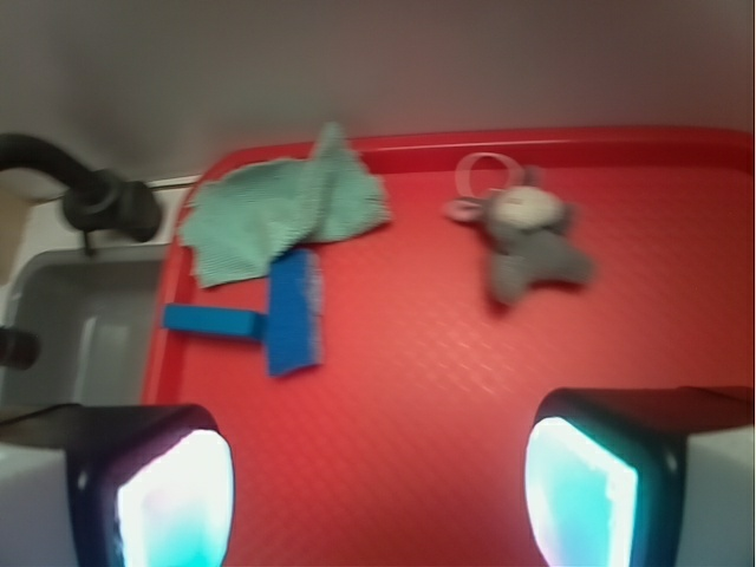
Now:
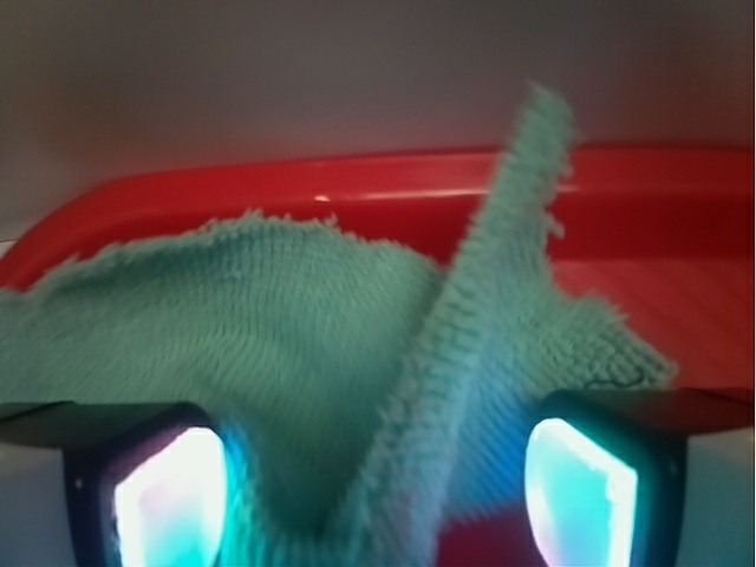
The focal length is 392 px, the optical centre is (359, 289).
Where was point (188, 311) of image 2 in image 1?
[241, 196]
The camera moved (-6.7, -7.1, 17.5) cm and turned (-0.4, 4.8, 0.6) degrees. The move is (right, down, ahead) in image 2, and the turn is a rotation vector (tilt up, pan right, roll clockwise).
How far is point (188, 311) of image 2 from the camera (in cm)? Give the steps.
Match in image 1: (241, 196)
Lens distortion: small
Without the rotation = (241, 196) rotated by (0.4, -4.8, -0.6) degrees = (203, 192)
Disparity in y = 192 - 311 = -119 px
Pixels from centre = 192 - 289 = -97 px
Depth = (focal length × move down - pixels from centre × move ahead) / disparity = (392 × (-7.1) - (-97) × 17.5) / (-119) = (-2783.2 - (-1697.5)) / (-119) = -1085.7 / (-119) = 9.1 cm
